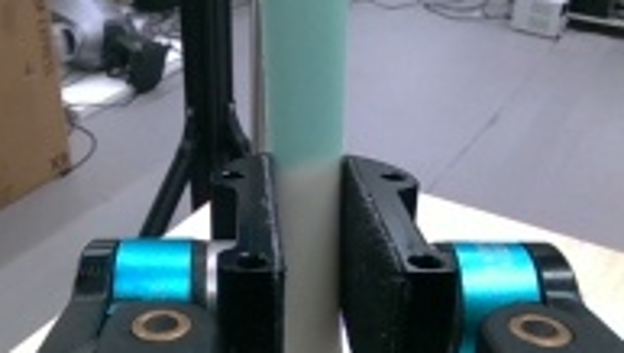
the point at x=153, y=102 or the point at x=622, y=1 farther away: point at x=622, y=1
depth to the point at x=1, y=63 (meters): 1.65
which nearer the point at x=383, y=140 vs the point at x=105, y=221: point at x=105, y=221
